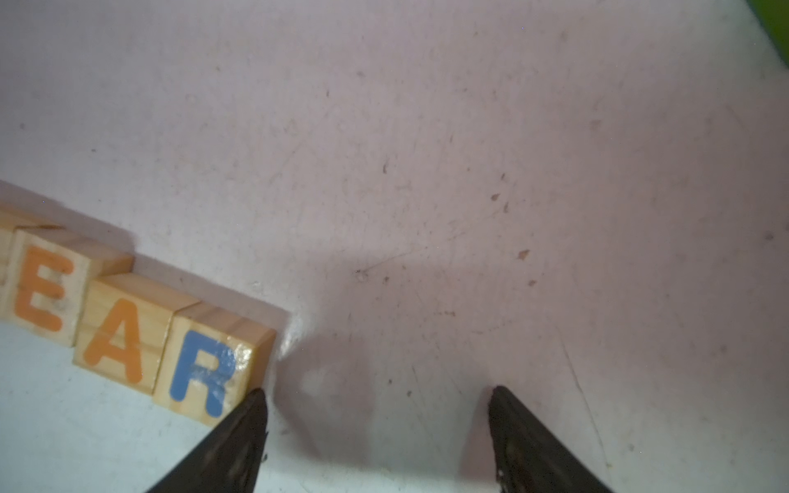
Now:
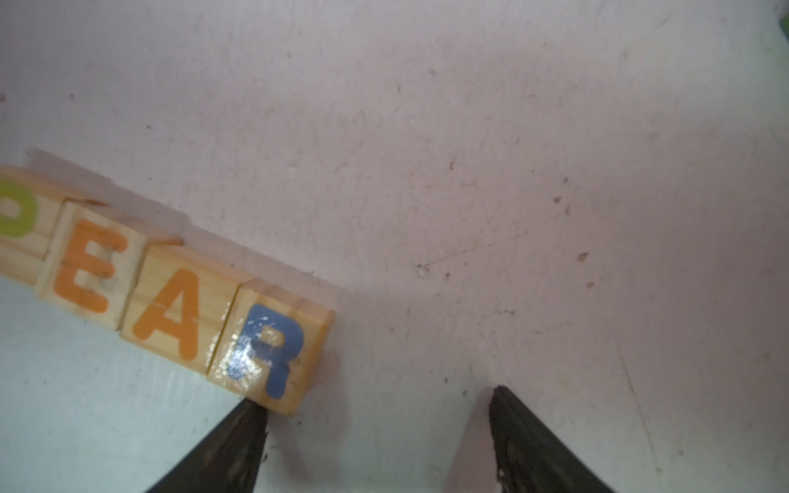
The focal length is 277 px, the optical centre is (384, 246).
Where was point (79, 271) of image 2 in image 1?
[34, 294]
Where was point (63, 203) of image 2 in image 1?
[14, 232]
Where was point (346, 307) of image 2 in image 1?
[290, 314]
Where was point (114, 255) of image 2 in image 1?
[62, 278]
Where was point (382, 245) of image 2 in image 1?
[320, 253]
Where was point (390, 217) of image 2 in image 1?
[326, 225]
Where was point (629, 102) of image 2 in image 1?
[569, 89]
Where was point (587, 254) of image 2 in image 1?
[528, 251]
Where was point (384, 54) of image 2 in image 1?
[310, 59]
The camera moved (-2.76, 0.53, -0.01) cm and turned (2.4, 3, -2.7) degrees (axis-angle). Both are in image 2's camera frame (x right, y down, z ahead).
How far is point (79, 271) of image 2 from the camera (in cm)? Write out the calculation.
In image 1: (34, 294)
Lens distortion: small
Corrected for the turn = (34, 294) rotated by (-2.4, -3, 2.7) degrees = (-12, 292)
Disparity in x = -12 − 79 = -91 px
Pixels from centre = -12 − 384 = -396 px
Depth = (focal length × move right − pixels from centre × move ahead) / disparity = (277 × (-2.76) − (-396) × (-0.01)) / (-91) = (-764.52 − 3.96) / (-91) = -768.48 / (-91) = 8.4 cm
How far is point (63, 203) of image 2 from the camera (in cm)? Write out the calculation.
In image 1: (14, 232)
Lens distortion: small
Corrected for the turn = (14, 232) rotated by (-2.4, -3, 2.7) degrees = (-27, 224)
Disparity in x = -27 − 63 = -90 px
Pixels from centre = -27 − 384 = -411 px
Depth = (focal length × move right − pixels from centre × move ahead) / disparity = (277 × (-2.76) − (-411) × (-0.01)) / (-90) = (-764.52 − 4.11) / (-90) = -768.63 / (-90) = 8.5 cm
